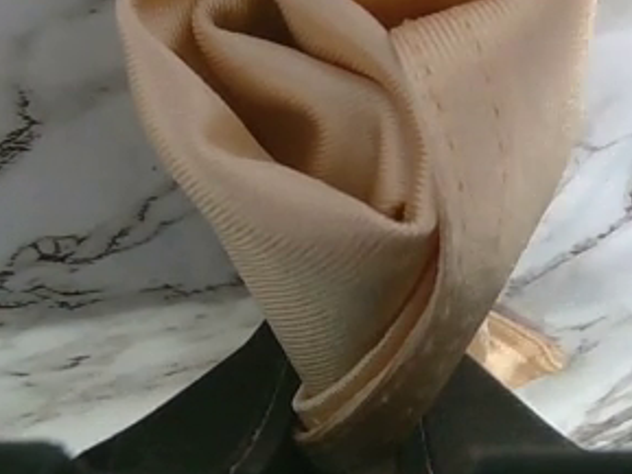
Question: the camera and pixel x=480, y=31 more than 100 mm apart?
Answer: No.

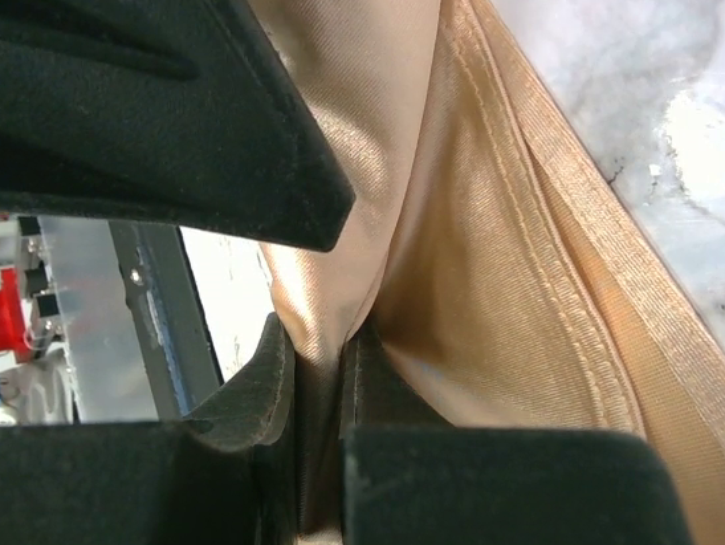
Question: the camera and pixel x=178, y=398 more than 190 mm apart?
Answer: Yes.

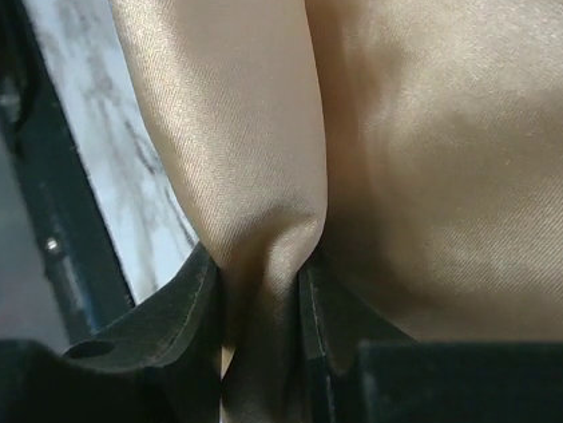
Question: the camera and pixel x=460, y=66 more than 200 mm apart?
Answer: No.

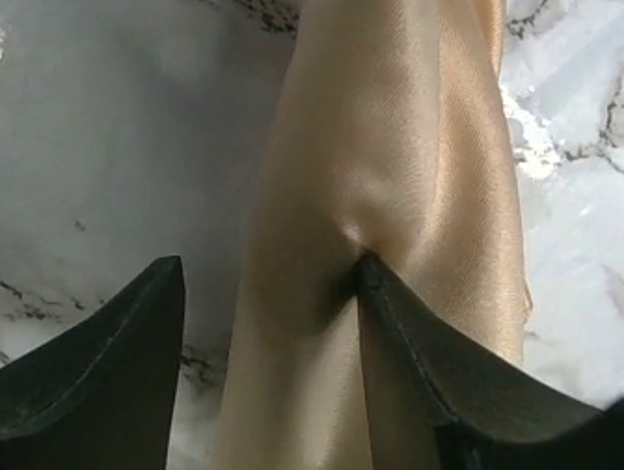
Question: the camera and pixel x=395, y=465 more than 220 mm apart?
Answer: No.

